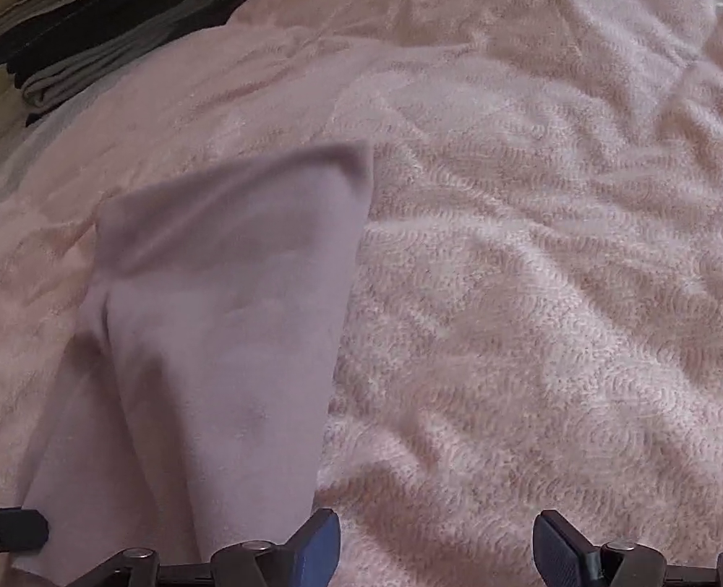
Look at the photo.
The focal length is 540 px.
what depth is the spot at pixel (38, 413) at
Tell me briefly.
It's 26.2 cm away.
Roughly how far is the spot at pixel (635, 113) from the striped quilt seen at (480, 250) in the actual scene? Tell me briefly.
I can't spot any striped quilt.
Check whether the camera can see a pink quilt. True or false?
true
